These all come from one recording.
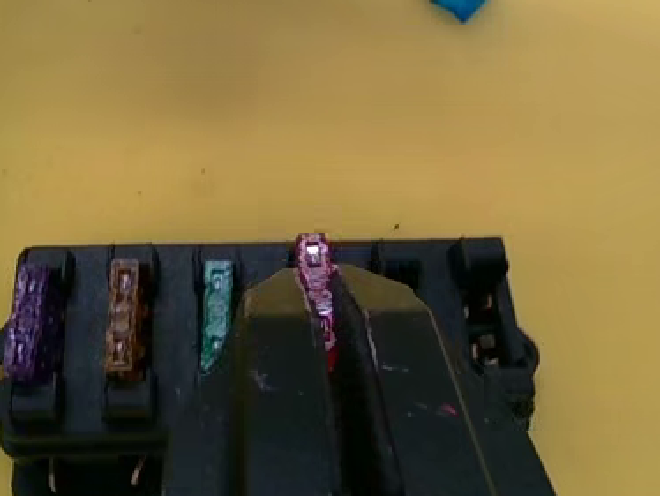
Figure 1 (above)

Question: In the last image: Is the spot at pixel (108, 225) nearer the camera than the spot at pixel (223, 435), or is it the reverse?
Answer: the spot at pixel (223, 435)

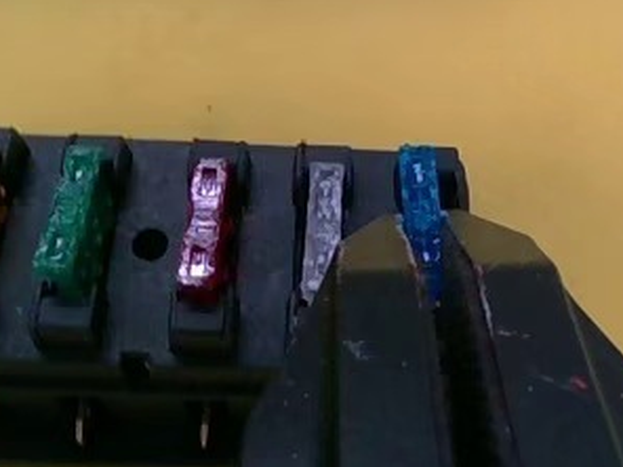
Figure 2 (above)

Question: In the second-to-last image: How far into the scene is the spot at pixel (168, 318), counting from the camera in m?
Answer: 0.127 meters

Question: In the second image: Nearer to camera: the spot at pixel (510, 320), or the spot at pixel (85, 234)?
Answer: the spot at pixel (510, 320)

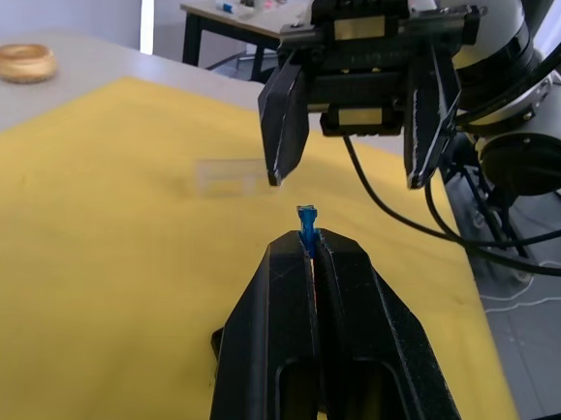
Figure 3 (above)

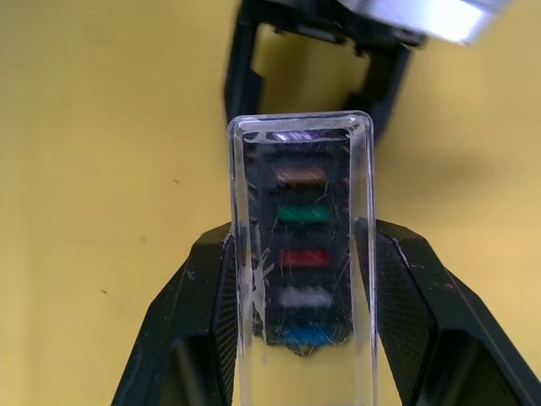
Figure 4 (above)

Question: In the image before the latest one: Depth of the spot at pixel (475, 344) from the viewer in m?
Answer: 0.305 meters

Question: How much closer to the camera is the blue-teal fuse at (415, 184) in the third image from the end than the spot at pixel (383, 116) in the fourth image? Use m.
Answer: 0.039 meters

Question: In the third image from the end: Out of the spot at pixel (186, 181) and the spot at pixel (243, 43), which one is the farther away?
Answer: the spot at pixel (243, 43)

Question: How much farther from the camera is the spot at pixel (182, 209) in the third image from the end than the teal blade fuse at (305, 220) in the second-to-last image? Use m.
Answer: 0.024 meters

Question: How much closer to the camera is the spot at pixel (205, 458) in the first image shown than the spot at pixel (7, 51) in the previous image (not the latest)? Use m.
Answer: 0.451 meters

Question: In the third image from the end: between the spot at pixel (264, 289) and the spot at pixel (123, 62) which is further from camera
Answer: the spot at pixel (123, 62)

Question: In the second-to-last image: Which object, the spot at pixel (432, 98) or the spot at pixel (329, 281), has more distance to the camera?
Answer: the spot at pixel (432, 98)

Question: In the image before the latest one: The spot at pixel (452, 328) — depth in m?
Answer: 0.312 meters

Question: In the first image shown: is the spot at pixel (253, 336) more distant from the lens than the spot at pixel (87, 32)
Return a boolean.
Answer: false

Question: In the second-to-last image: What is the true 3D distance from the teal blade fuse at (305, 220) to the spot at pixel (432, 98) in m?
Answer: 0.069 meters

